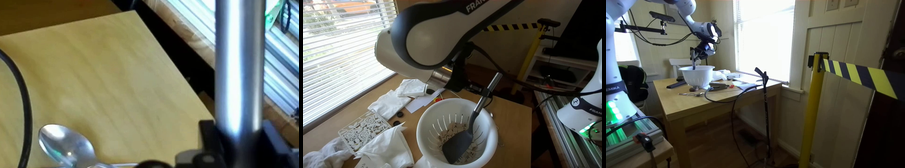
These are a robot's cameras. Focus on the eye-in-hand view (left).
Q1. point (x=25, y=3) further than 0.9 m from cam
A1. yep

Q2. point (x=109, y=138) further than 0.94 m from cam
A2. nope

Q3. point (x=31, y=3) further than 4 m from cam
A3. nope

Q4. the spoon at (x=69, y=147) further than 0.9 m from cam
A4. nope

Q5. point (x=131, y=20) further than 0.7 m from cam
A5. nope

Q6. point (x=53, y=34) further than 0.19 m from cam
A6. yep

